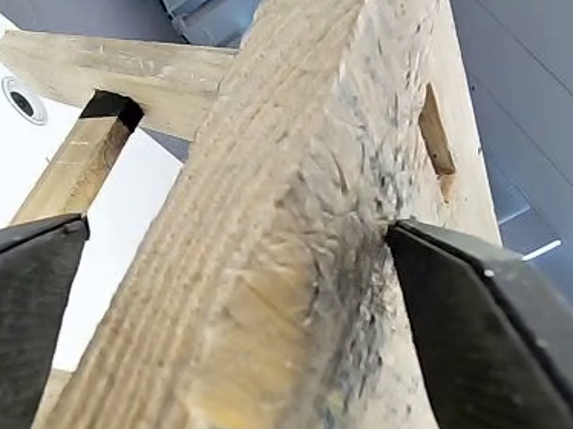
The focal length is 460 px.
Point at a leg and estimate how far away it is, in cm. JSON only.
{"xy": [74, 167], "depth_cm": 13.9}
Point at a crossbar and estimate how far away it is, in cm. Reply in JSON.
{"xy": [127, 78], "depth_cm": 14.1}
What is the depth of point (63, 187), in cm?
13.5
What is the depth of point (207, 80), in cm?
12.8
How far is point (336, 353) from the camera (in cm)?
8.2
